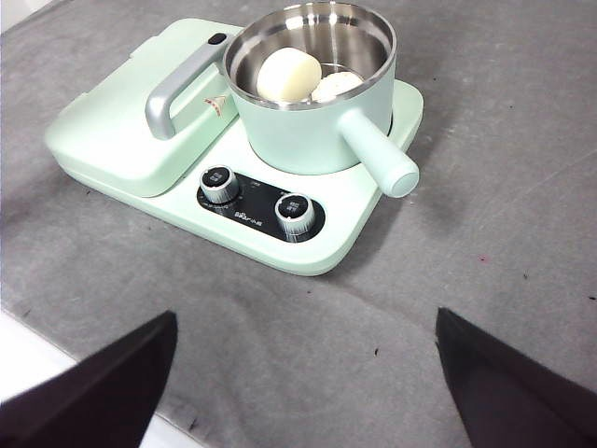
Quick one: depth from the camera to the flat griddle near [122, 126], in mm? It's roughly 435 mm from the lens.
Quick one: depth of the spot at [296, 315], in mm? It's roughly 383 mm from the lens.
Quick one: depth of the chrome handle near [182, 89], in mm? It's roughly 408 mm from the lens.
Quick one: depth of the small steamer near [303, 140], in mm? It's roughly 369 mm from the lens.
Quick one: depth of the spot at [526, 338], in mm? It's roughly 344 mm from the lens.
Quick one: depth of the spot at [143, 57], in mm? It's roughly 510 mm from the lens.
